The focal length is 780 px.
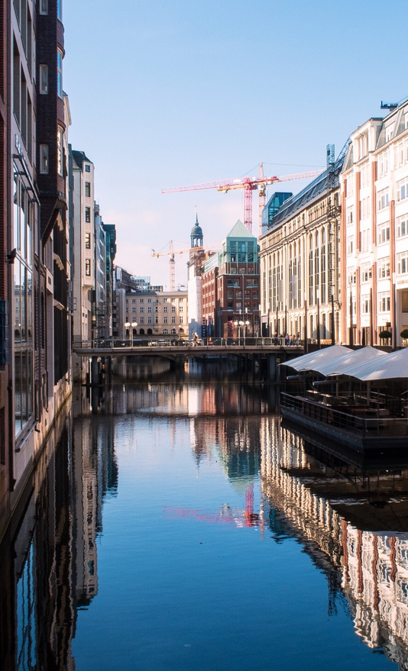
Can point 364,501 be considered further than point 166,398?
No

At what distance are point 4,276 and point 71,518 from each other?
7.26 metres

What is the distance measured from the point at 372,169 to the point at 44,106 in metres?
39.3

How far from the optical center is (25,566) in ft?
57.5

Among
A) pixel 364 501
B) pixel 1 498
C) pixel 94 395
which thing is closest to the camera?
pixel 1 498

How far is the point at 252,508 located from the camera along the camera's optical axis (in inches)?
938

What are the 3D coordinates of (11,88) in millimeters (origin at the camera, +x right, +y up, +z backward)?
(-6158, 7906, -25120)

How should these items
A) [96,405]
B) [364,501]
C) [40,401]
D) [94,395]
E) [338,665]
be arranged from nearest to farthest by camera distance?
[338,665]
[364,501]
[40,401]
[96,405]
[94,395]

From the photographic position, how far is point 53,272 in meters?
50.8

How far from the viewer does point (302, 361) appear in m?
51.0

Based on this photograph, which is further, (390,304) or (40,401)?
(390,304)

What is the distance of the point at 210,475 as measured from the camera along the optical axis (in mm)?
29860

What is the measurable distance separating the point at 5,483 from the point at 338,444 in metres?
19.9

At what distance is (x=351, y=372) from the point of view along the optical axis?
122ft

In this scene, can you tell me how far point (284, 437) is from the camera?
1634 inches

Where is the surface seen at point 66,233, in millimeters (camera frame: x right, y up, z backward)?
(-12293, 9052, -69799)

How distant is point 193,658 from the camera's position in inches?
484

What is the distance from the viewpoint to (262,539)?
65.8 feet

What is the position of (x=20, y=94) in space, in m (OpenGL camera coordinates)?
(-7.08, 9.30, -30.20)

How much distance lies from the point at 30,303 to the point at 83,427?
47.5 feet

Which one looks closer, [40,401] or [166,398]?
[40,401]

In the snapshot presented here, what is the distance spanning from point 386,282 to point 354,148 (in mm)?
15987

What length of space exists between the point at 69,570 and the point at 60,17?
34.8 m
